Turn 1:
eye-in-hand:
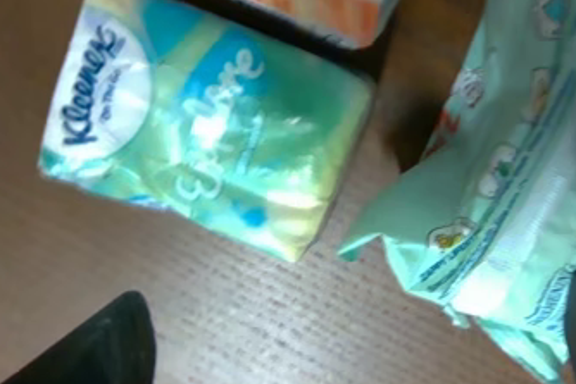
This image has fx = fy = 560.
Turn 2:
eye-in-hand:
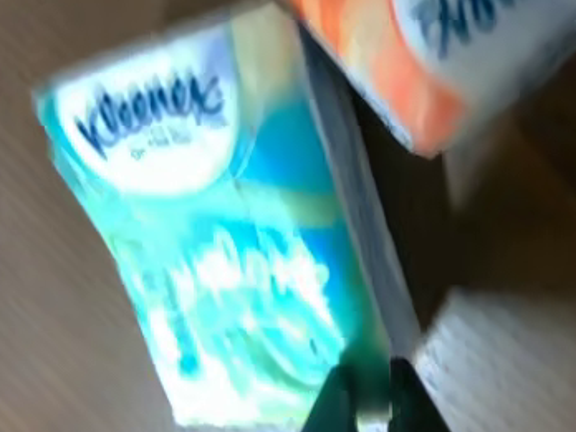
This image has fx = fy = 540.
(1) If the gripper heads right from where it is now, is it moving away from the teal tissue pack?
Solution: yes
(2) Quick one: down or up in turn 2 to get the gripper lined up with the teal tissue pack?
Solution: up
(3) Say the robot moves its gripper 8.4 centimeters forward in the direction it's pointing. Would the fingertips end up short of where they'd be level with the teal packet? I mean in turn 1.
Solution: no
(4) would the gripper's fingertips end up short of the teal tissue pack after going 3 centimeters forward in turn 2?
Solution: no
